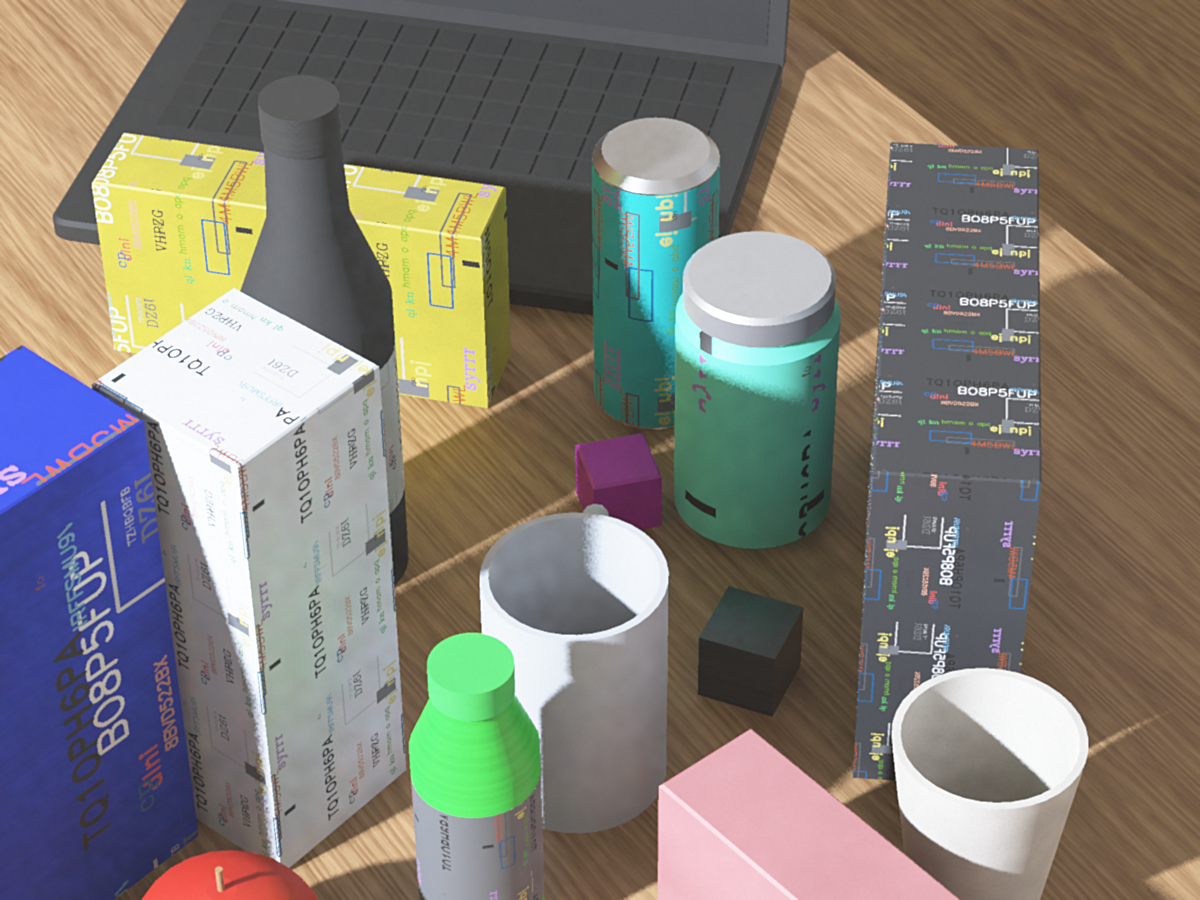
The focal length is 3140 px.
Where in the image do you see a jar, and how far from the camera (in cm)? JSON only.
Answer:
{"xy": [755, 389], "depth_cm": 124.9}

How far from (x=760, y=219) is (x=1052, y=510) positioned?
0.238 metres

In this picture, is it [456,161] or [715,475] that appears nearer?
[715,475]

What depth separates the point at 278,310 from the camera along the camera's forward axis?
1.196m

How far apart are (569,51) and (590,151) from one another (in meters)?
0.087

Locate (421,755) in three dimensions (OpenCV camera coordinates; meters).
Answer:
(-0.062, 0.106, 1.092)

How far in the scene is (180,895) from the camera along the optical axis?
1085 mm

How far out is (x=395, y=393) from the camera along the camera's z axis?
4.081 feet

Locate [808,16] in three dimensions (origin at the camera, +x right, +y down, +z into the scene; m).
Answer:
(0.185, -0.384, 2.787)

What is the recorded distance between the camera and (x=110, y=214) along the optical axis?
1365mm

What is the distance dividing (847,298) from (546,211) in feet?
0.487

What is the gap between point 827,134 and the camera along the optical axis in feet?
5.057

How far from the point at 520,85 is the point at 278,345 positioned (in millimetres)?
485

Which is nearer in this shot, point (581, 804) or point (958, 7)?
point (581, 804)

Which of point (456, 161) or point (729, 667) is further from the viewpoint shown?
point (456, 161)

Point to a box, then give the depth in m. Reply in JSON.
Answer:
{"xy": [273, 569], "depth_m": 1.088}

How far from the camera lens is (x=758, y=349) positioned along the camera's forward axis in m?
1.242

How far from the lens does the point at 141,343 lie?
1409mm

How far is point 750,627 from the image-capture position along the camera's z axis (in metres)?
1.232
